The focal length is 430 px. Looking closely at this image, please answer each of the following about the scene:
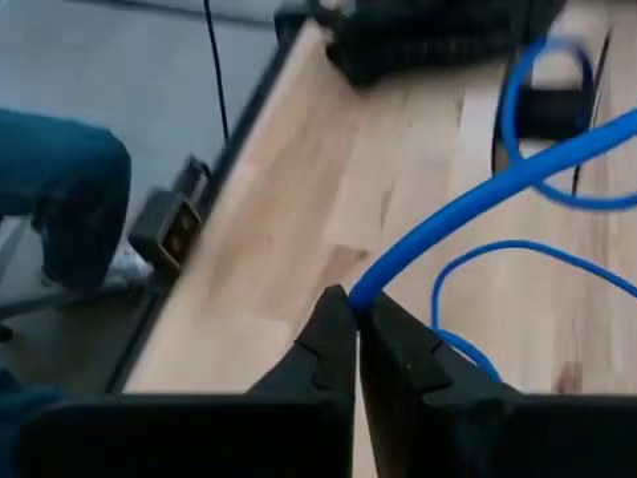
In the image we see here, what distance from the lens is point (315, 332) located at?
78 millimetres

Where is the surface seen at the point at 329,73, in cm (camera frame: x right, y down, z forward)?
(1.2, -16.9, 43.9)

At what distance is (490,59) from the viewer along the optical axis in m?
0.44

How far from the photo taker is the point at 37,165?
0.66 metres

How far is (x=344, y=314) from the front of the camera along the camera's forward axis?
0.09 m

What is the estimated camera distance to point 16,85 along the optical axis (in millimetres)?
1632

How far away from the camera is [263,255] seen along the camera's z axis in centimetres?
33.9

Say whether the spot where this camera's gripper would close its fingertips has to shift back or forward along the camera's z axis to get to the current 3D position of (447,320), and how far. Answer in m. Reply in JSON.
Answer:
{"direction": "forward", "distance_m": 0.197}

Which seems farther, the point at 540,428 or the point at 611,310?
the point at 611,310

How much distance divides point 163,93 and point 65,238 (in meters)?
0.94

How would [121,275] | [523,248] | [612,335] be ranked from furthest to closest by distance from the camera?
[121,275]
[523,248]
[612,335]

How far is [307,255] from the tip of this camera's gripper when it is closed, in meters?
0.23

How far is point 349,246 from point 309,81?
194 mm

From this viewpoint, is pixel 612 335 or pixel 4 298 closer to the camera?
pixel 612 335

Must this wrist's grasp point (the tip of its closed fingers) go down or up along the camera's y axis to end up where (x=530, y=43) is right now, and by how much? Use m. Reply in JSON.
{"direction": "up", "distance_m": 0.103}

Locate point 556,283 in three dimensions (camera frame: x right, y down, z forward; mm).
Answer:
(175, 33, 316)

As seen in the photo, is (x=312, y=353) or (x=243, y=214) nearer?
(x=312, y=353)

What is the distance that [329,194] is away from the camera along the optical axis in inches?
14.35

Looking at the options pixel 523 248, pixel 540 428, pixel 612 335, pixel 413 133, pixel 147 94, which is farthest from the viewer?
pixel 147 94

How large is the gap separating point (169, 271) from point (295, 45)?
0.945 feet

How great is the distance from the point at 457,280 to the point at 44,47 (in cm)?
205.1

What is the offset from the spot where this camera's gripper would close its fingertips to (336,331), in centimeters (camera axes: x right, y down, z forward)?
(-0.7, -0.1, -3.1)

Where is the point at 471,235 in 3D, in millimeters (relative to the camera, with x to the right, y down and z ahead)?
(121, -3, 339)

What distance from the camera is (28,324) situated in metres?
1.09

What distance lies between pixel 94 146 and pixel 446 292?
62.4 cm

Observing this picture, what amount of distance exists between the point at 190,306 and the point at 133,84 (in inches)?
60.75

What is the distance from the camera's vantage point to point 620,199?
1.115 feet
